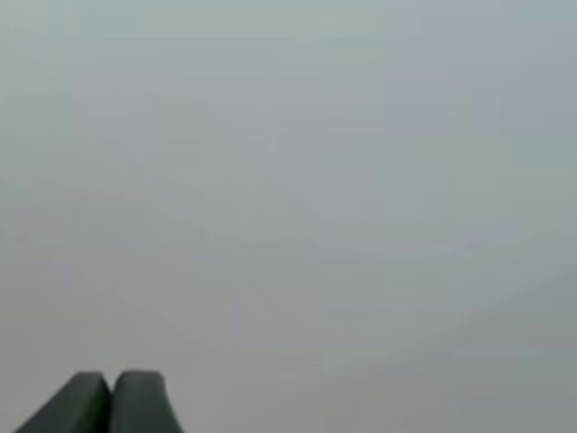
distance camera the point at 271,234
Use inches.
14.1
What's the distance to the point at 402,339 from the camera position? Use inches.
14.7
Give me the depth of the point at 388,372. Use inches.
14.9
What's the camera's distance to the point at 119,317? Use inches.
14.6
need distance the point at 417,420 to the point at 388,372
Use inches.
1.2
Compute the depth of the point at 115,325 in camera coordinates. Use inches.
14.7
